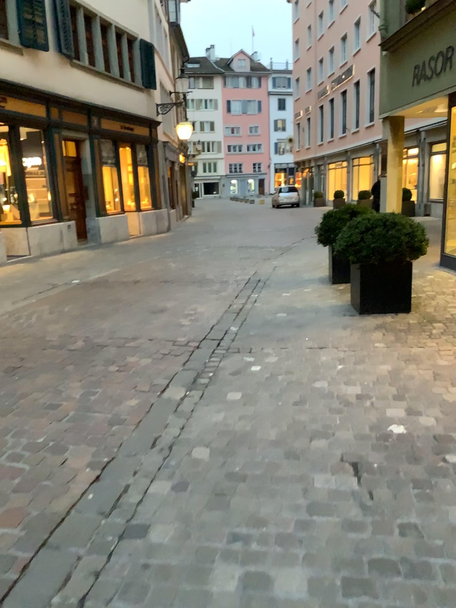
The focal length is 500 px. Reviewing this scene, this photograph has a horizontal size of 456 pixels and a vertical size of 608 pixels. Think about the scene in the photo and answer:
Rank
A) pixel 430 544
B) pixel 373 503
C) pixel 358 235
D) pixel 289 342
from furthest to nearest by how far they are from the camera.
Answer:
pixel 358 235, pixel 289 342, pixel 373 503, pixel 430 544

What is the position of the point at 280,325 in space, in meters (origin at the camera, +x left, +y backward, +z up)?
(-0.50, -4.75, -0.26)

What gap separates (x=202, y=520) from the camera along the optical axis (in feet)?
6.57

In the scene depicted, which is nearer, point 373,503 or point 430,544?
point 430,544

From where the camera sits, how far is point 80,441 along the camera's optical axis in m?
2.66

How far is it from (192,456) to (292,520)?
2.24 ft

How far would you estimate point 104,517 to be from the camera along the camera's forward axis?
2049 millimetres

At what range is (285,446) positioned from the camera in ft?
8.31

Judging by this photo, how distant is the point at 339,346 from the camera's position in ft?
13.2

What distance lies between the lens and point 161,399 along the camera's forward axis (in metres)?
3.19

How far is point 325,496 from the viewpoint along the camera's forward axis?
2.11 meters

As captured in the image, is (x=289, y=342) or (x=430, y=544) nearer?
(x=430, y=544)

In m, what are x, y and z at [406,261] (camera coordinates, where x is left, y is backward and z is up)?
(-1.72, -4.82, 0.35)

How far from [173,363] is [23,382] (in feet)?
3.48

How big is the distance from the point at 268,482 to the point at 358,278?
314 centimetres

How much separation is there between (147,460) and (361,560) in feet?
3.72

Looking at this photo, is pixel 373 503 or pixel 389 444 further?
pixel 389 444

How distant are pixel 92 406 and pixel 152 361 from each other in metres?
0.85

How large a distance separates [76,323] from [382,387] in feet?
9.75

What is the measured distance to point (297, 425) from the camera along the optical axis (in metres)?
2.75

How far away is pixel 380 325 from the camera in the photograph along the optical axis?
4547mm

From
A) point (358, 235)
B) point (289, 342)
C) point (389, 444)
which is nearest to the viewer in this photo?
point (389, 444)

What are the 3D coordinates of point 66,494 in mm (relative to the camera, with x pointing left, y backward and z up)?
(708, -2217, -867)
